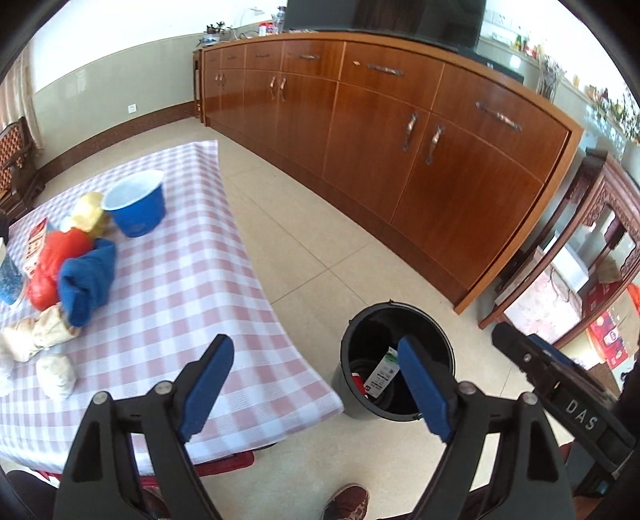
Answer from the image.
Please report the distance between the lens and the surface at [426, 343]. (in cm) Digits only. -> 49.2
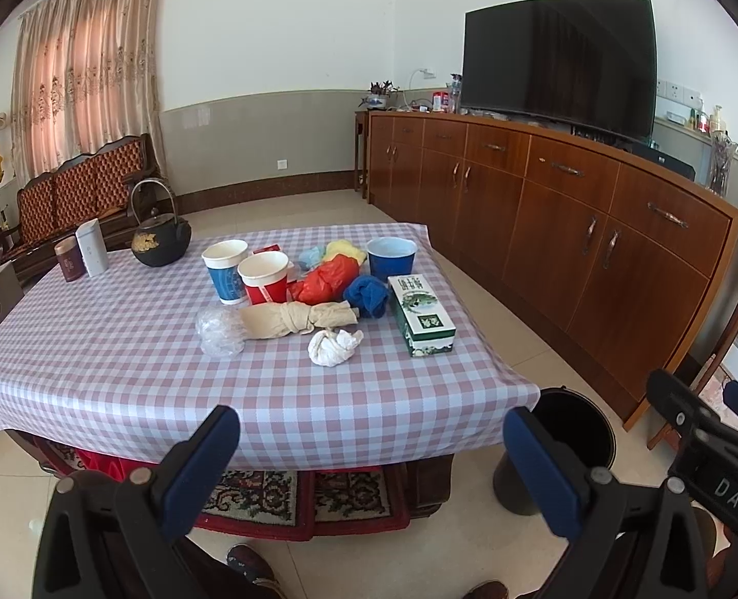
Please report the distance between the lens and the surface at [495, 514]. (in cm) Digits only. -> 56.1
